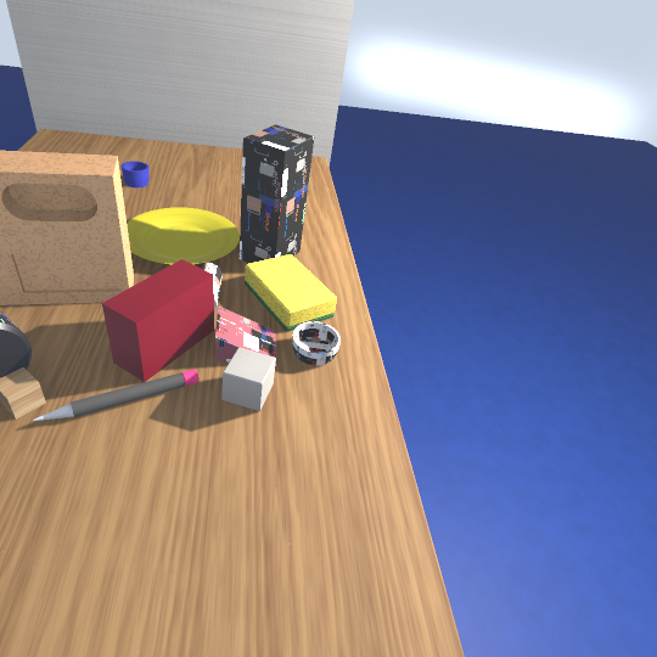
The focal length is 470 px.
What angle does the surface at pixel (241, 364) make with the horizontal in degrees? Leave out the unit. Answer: 0
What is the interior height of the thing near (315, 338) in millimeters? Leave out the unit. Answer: 19
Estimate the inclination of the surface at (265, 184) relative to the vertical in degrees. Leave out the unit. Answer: 0
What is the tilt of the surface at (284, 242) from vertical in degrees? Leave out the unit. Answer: 0
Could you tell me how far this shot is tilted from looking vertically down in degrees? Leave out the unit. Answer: 51
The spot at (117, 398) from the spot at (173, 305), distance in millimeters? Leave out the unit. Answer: 95
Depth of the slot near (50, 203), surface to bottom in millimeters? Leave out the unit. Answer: 24
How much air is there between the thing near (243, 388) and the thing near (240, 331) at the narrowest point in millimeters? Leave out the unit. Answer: 17
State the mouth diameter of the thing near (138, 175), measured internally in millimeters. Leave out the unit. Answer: 34
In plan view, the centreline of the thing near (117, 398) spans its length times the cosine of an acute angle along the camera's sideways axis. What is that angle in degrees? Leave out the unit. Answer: 30
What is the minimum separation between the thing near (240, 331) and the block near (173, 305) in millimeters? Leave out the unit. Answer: 4
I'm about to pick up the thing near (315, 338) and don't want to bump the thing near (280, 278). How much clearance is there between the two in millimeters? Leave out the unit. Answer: 14
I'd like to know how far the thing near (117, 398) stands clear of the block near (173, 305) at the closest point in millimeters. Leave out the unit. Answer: 9
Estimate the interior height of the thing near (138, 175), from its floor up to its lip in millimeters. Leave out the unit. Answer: 23
